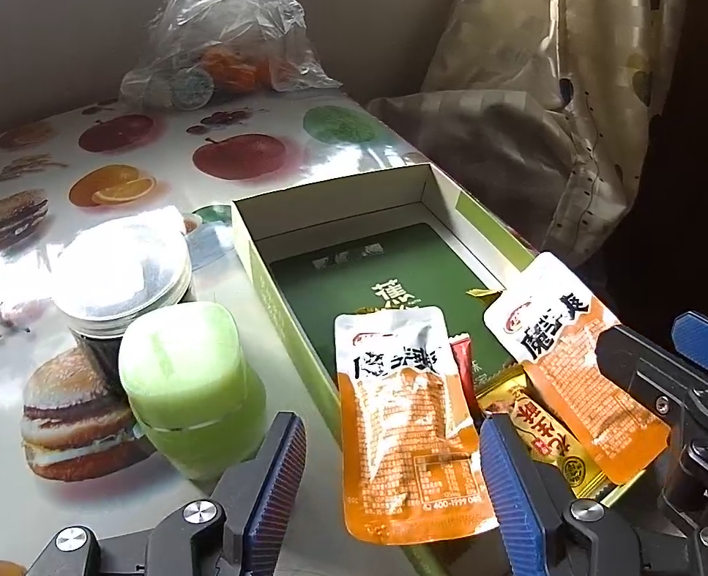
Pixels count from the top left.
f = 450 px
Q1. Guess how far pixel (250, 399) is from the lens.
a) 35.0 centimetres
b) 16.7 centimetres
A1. b

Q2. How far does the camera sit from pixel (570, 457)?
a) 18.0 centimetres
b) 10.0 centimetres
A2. a

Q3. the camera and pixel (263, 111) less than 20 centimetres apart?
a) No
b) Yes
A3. a

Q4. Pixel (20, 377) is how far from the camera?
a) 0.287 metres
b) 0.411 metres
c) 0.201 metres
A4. c

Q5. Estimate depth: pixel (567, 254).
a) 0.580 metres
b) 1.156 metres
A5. a

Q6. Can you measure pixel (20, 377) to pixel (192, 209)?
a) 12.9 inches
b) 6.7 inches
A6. b

